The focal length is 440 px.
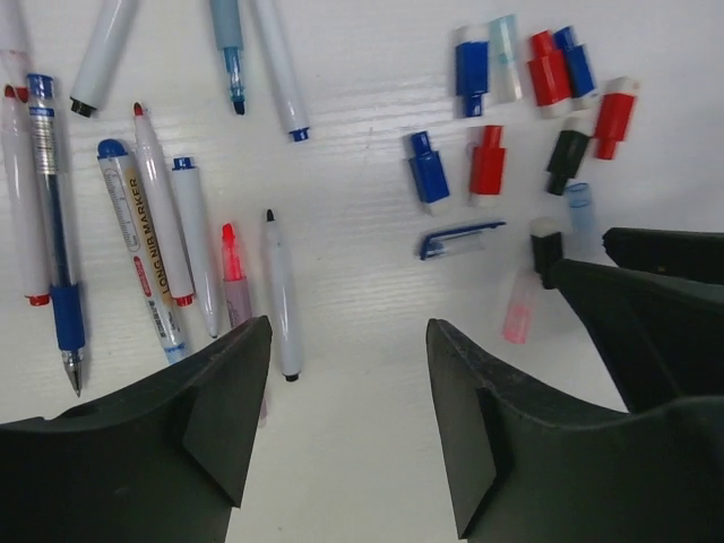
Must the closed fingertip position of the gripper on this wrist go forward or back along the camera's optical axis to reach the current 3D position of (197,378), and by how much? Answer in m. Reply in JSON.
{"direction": "back", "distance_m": 0.057}

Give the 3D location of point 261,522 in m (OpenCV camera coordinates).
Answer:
(-0.060, 0.141, 0.253)

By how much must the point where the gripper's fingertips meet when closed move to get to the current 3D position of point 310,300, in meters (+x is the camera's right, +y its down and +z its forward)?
(-0.022, -0.005, 0.075)

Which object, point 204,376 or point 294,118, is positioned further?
point 294,118

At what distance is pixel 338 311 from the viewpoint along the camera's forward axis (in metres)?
0.230

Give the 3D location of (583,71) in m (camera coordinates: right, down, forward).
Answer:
(0.108, -0.102, 0.217)

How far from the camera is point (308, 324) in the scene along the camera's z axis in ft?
0.747

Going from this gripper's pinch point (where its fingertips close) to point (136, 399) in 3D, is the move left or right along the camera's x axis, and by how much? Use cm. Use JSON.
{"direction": "left", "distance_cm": 3.6}

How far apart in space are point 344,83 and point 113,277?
0.136 m

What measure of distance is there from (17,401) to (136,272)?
8.4cm

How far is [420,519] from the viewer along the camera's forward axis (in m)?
0.284

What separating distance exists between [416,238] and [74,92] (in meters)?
0.161

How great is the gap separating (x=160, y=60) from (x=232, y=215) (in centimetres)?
6.9

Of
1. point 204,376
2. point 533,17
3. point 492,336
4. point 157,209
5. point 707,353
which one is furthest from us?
point 492,336

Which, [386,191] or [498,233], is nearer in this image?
[386,191]

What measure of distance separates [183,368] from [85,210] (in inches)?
5.02

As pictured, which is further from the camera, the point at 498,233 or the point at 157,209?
the point at 498,233

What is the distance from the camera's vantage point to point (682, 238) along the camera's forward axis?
19.6cm

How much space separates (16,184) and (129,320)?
0.232 feet

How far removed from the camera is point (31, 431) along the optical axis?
1.75 inches

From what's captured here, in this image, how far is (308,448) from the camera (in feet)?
0.812

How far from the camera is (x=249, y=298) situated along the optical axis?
21.6 cm

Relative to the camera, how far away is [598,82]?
0.762 ft

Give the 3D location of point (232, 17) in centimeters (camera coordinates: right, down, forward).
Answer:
(-5.3, -10.4, 17.5)

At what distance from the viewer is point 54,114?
0.172 meters

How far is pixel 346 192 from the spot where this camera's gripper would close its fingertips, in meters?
0.086

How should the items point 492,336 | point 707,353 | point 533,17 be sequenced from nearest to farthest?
point 707,353 < point 533,17 < point 492,336
